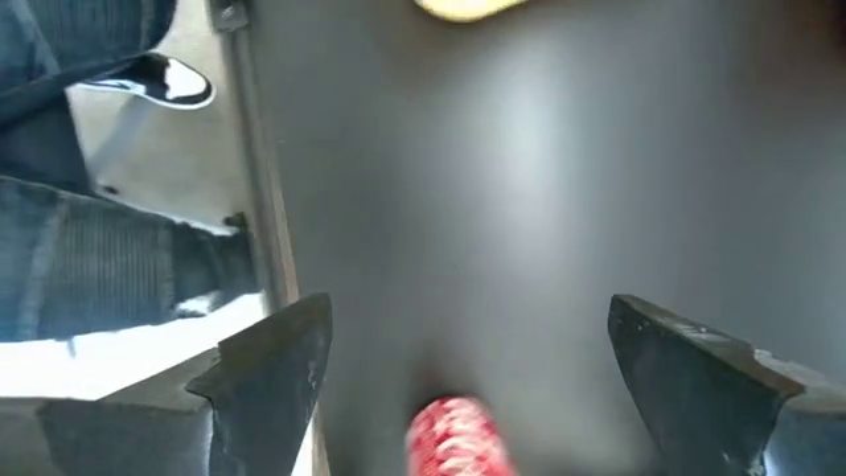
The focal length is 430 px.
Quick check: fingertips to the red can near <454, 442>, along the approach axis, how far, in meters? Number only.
0.113
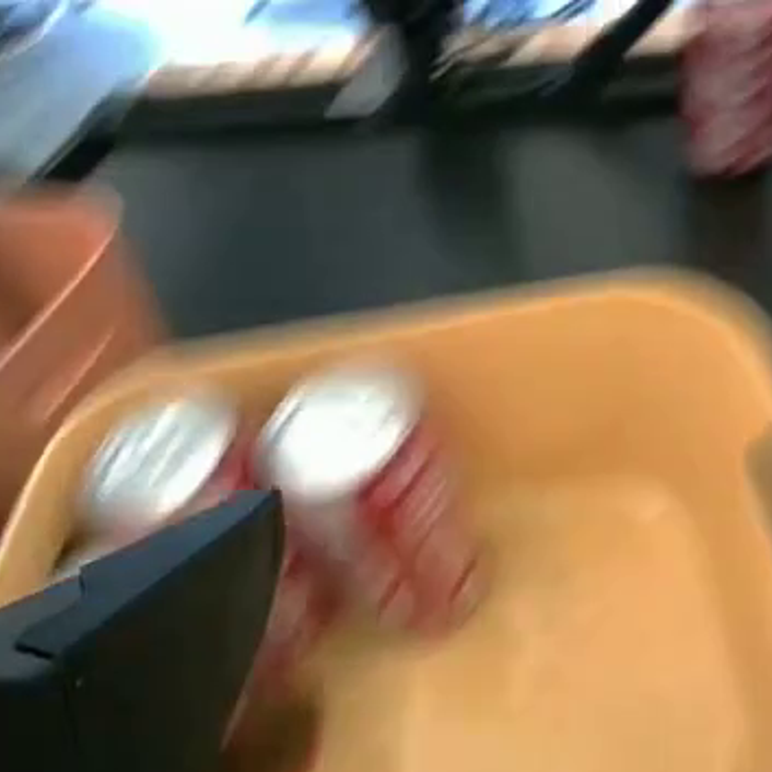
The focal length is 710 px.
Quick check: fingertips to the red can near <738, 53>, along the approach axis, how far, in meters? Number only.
0.390
